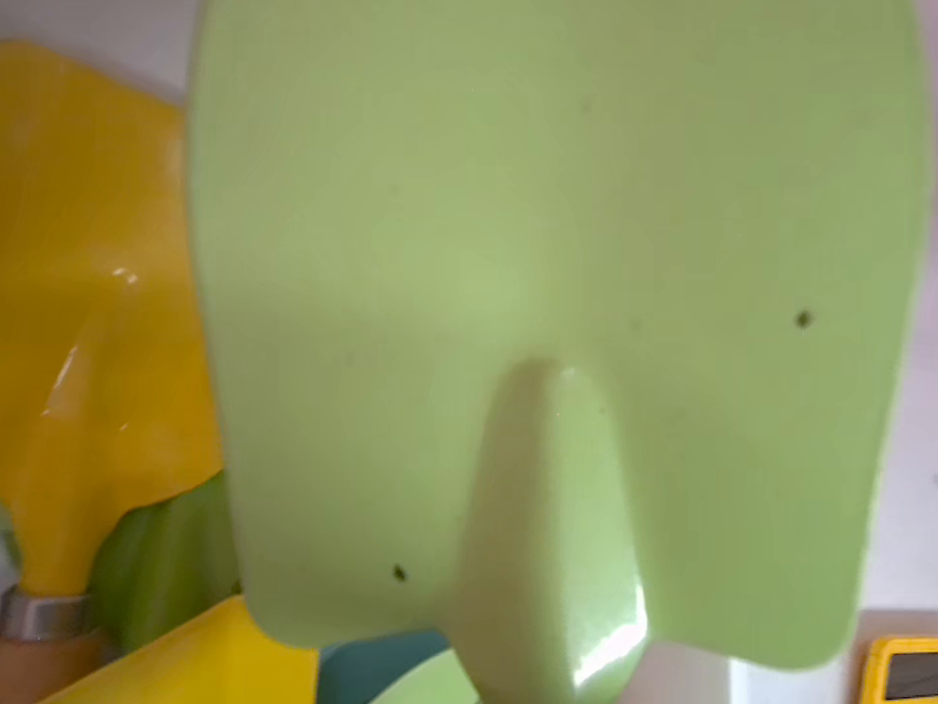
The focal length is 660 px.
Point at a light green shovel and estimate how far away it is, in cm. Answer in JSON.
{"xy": [557, 220], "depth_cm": 5.7}
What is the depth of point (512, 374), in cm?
6.2
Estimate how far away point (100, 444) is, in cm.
14.2
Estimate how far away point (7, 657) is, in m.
0.132
